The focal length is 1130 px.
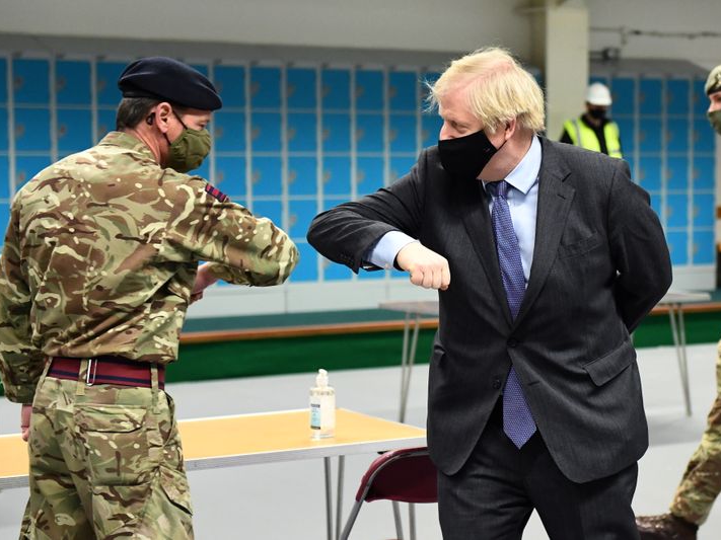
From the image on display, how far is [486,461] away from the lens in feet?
6.86

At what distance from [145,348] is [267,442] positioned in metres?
0.94

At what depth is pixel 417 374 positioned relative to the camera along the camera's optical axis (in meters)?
8.49

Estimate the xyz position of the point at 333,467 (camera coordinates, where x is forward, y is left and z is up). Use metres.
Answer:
(5.41, 0.13, -0.94)

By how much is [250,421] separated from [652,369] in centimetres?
577

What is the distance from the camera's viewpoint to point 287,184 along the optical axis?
10.6 m

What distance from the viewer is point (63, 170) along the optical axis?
2260mm

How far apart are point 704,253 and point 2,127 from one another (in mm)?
7468

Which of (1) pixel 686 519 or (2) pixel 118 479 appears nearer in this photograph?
(2) pixel 118 479

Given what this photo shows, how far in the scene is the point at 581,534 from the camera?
2.05 meters

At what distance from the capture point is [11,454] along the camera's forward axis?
2967 mm

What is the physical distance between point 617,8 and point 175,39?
191 inches

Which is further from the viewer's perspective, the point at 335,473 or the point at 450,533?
the point at 335,473

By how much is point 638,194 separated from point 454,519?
2.27 feet

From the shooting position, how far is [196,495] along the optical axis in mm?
4941

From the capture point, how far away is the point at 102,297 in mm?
2196

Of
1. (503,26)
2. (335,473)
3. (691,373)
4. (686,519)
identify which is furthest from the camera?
(503,26)

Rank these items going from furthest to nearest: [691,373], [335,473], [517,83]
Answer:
[691,373], [335,473], [517,83]

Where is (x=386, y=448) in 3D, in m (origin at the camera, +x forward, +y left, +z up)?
(3.05, -0.07, -0.48)

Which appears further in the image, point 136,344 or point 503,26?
point 503,26

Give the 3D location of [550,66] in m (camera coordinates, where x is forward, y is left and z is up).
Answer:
(11.24, -1.88, 2.02)

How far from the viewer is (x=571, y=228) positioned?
205cm

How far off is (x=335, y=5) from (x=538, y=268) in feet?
30.1
